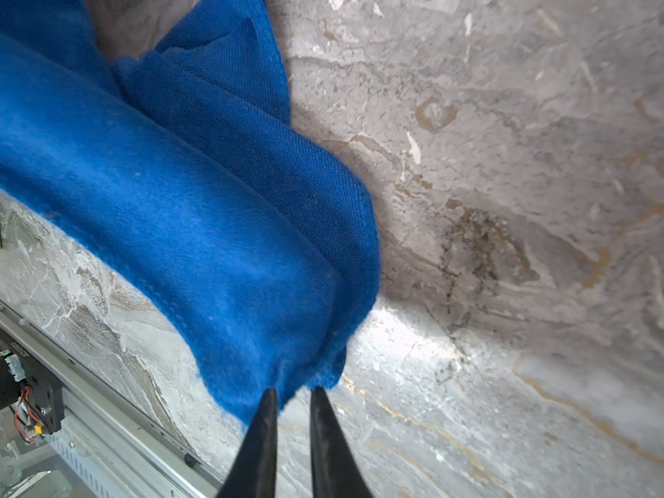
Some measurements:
Input: Camera distance of the spot at (441, 284)?
Output: About 12.7 centimetres from the camera.
Input: what is distance between the spot at (442, 86) and the spot at (568, 69)
Output: Roughly 3.6 centimetres.
Input: Depth of the spot at (442, 86) from the viewer?
Output: About 11.4 centimetres from the camera.
Input: The spot at (495, 44) is how far from the spot at (62, 386)?
Output: 47.8 centimetres or so.
Input: Depth of the spot at (495, 44) from the viewer?
Output: Approximately 10.6 centimetres.
Input: How do the spot at (568, 69) and the spot at (62, 386) compare, which is closer to the camera?
Output: The spot at (568, 69), I think.
Input: How far does the spot at (124, 159) sit from the spot at (441, 284)?
Output: Looks like 14.3 centimetres.
Input: Depth of the spot at (124, 159) from the viewer?
Output: Close to 10.5 centimetres.
